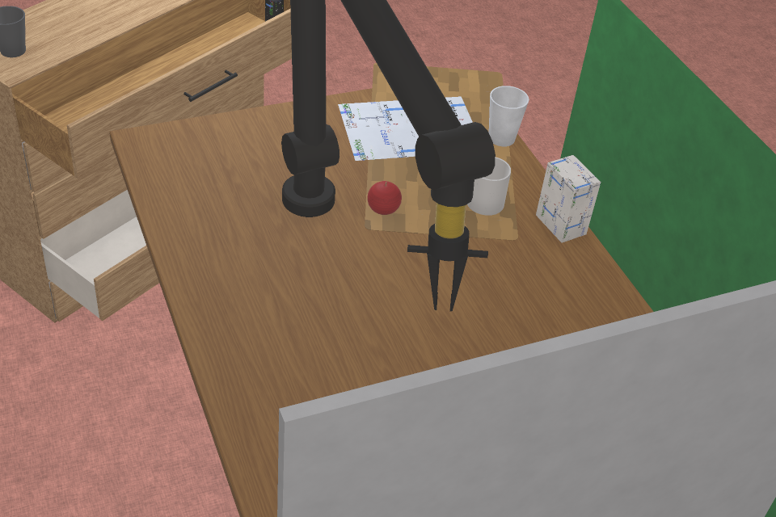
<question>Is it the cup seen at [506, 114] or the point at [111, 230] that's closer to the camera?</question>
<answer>cup seen at [506, 114]</answer>
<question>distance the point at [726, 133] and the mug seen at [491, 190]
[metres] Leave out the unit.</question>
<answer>0.53</answer>
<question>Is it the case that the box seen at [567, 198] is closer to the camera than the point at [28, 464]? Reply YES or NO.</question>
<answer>YES</answer>
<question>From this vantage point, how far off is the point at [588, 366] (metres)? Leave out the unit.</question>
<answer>1.35</answer>
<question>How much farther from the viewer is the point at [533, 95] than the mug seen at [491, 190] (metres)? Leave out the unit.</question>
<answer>2.02</answer>
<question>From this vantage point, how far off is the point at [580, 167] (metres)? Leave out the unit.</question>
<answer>2.17</answer>
